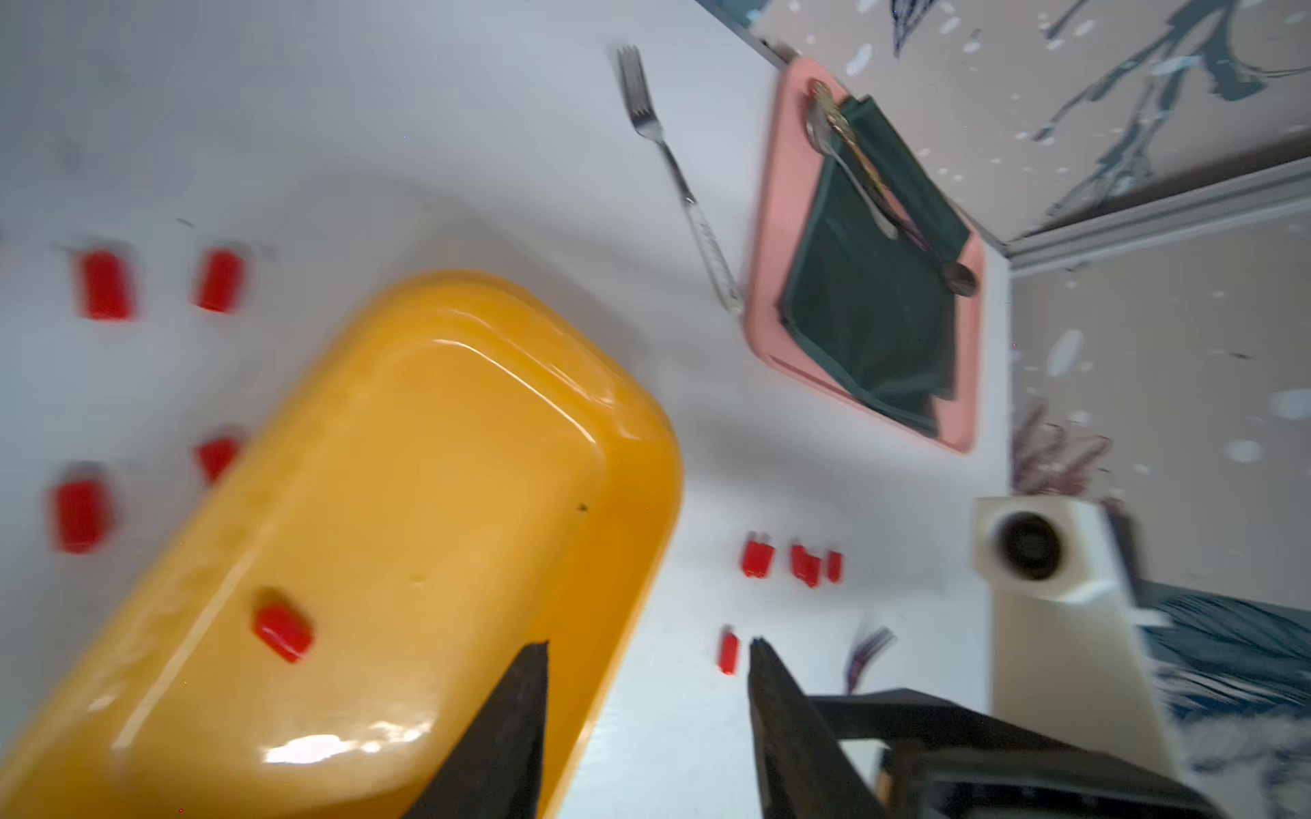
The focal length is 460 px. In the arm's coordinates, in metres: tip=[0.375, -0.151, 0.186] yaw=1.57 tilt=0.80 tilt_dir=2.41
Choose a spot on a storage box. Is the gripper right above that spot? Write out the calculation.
Storage box: at (462, 424)
Spot straight below the gripper: (460, 536)
Offset right in the image ≈ -0.001 m
Offset up in the image ≈ 0.054 m
Image right, in the arm's axes = (cos(yaw), sin(yaw)) = (cos(1.57), sin(1.57)) = (0.001, 1.000)
Image up, in the arm's axes = (-sin(yaw), cos(yaw)) = (-1.000, 0.001)
Move = offset right · image right + offset up · image up = -0.001 · (0.001, 1.000) + 0.054 · (-1.000, 0.001) = (-0.054, -0.001) m
Goal = tip + move = (0.375, -0.151) + (-0.054, -0.001) = (0.321, -0.152) m
Length of the move = √((-0.054)² + (-0.001)²) = 0.054 m
Lined up (within 0.02 m)? 0.054 ≥ 0.02, so no
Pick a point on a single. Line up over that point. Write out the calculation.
Single: at (727, 652)
Spot straight below the gripper: (460, 536)
Offset right in the image ≈ 0.182 m
Offset up in the image ≈ -0.093 m
Image right, in the arm's axes = (cos(yaw), sin(yaw)) = (cos(1.57), sin(1.57)) = (0.001, 1.000)
Image up, in the arm's axes = (-sin(yaw), cos(yaw)) = (-1.000, 0.001)
Move = offset right · image right + offset up · image up = 0.182 · (0.001, 1.000) + (-0.093) · (-1.000, 0.001) = (0.093, 0.182) m
Goal = tip + move = (0.375, -0.151) + (0.093, 0.182) = (0.468, 0.031) m
Length of the move = √(0.093² + 0.182²) = 0.204 m
Lined up before the move (within 0.02 m)? 0.204 ≥ 0.02, so no
